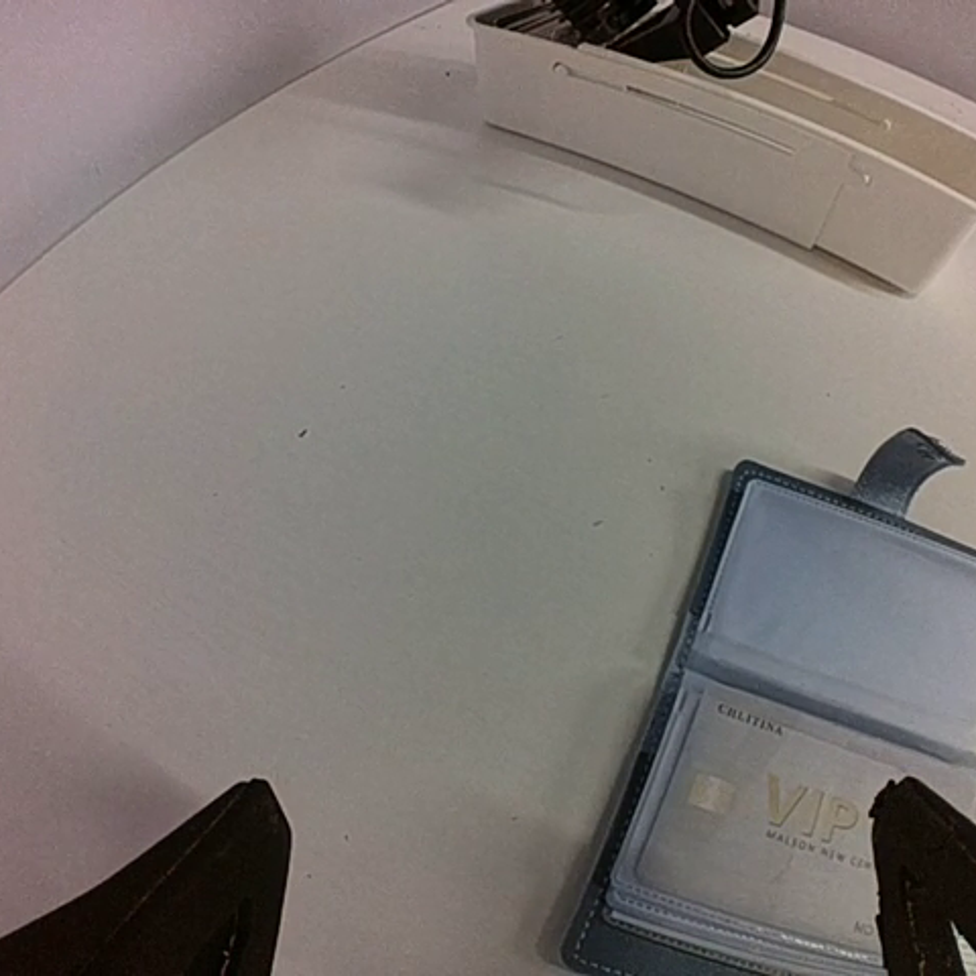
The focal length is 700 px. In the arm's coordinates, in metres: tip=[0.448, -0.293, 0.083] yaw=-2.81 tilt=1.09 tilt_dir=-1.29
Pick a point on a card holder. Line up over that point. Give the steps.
Card holder: pixel (832, 669)
Going straight down, the gripper lands at: (546, 872)
Error right in the picture ≈ 0.081 m
Error up in the picture ≈ 0.055 m
Picture right, in the arm's axes = (cos(yaw), sin(yaw)) = (cos(-2.81), sin(-2.81)) = (-0.946, -0.326)
Picture up, in the arm's axes = (-sin(yaw), cos(yaw)) = (0.326, -0.946)
Move = error right × picture right + error up × picture up = 0.081 × (-0.946, -0.326) + 0.055 × (0.326, -0.946) = (-0.059, -0.078) m
Goal = tip + move = (0.448, -0.293) + (-0.059, -0.078) = (0.389, -0.371) m
Length of the move = √((-0.059)² + (-0.078)²) = 0.098 m
Lined up before moving (within 0.02 m)? 0.098 ≥ 0.02, so no
